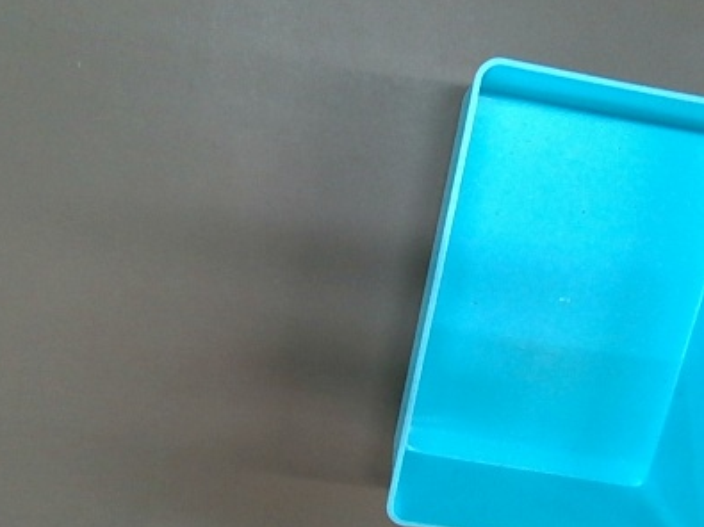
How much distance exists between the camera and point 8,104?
525 millimetres

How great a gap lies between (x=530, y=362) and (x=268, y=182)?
0.255m

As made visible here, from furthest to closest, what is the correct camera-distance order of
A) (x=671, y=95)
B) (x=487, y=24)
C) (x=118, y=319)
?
(x=118, y=319)
(x=487, y=24)
(x=671, y=95)

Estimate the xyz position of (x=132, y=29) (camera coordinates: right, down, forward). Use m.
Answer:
(-0.160, -0.171, 0.514)

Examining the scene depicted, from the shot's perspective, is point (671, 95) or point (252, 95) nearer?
point (671, 95)

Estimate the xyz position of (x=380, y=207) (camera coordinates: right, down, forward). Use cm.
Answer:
(2.2, -4.3, 53.7)

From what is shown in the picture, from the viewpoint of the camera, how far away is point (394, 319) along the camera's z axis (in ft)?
1.817

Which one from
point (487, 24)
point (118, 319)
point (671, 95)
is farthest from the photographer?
point (118, 319)

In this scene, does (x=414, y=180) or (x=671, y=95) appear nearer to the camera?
(x=671, y=95)

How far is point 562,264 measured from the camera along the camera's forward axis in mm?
544

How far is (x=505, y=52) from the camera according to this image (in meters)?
0.516

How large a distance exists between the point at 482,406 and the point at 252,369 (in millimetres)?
193

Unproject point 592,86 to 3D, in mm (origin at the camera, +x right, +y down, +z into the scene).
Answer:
(150, -110, 437)

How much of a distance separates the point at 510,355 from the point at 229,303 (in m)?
0.232

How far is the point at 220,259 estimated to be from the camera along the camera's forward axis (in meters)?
0.546

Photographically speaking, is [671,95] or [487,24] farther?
[487,24]

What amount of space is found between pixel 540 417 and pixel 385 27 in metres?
0.334

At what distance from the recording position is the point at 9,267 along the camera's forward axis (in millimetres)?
549

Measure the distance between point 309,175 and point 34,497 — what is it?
368 millimetres

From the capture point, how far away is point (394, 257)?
0.544 metres

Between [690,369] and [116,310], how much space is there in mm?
464

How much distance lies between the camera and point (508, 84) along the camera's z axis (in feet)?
1.585

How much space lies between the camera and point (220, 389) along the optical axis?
1.858 feet
